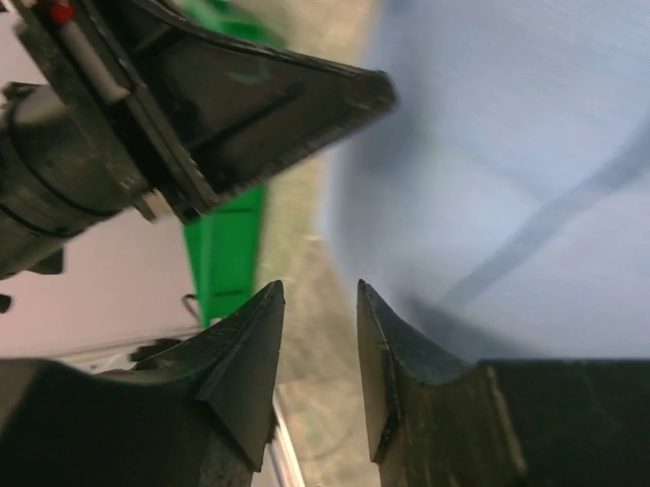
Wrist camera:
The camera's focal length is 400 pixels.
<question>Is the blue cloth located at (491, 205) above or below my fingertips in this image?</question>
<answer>above</answer>
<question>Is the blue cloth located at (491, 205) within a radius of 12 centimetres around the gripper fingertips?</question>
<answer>yes</answer>
